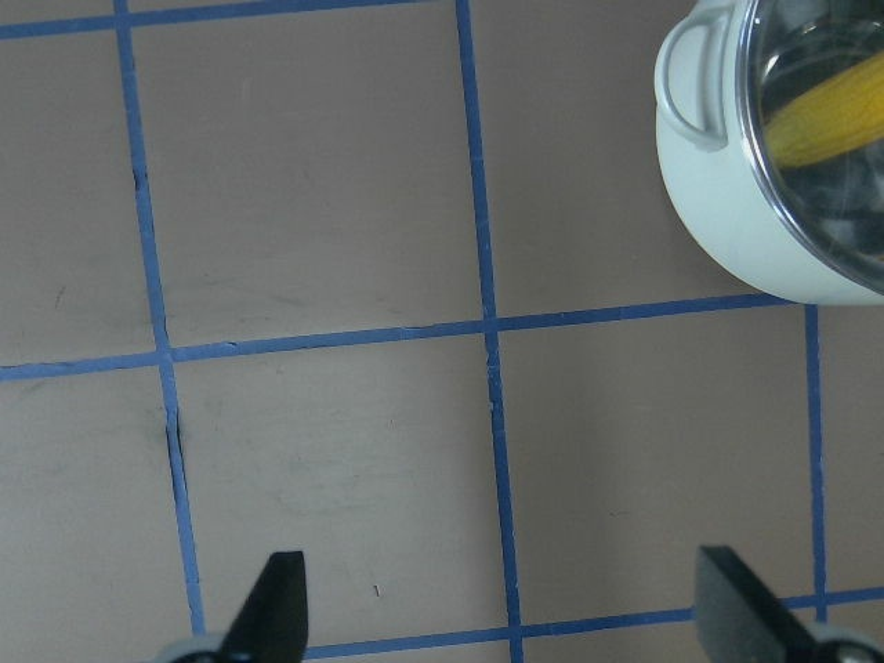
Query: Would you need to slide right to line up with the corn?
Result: Yep
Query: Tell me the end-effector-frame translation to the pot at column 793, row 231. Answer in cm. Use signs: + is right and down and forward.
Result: (17.1, -9.2, 18.6)
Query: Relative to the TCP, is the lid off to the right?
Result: Yep
